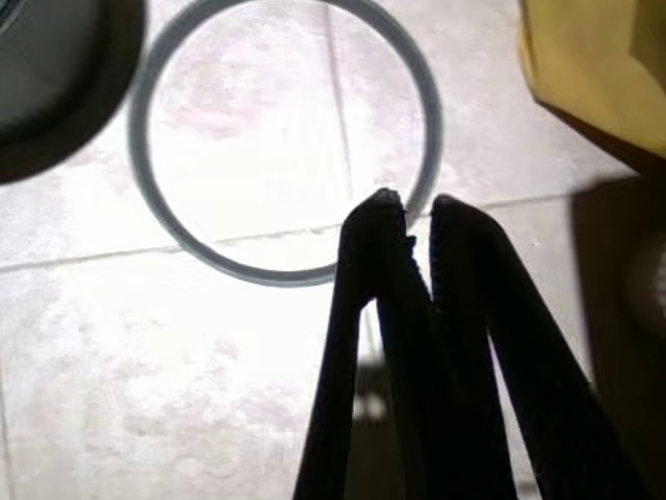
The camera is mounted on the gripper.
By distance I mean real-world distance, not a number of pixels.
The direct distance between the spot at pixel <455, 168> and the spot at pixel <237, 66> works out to 195 mm.
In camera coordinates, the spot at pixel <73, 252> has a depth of 737 mm.
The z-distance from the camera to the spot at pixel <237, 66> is 751 mm.
